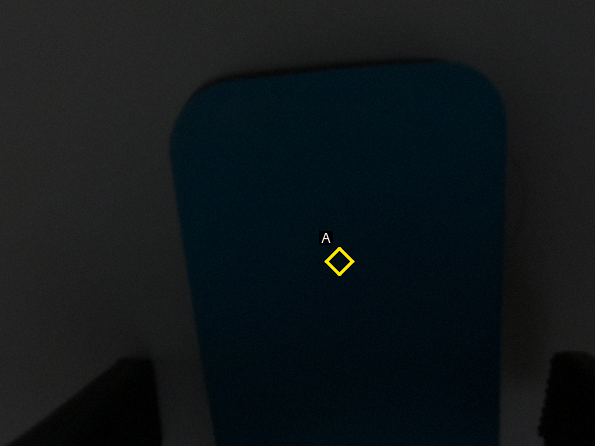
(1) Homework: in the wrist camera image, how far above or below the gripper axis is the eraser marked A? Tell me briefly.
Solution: That's 0.023 m up, gripper frame.
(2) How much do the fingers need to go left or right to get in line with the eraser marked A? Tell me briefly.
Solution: Roughly 0.004 m to the left for the eraser marked A.
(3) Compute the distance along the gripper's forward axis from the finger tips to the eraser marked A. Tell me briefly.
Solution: About 0.007 m.
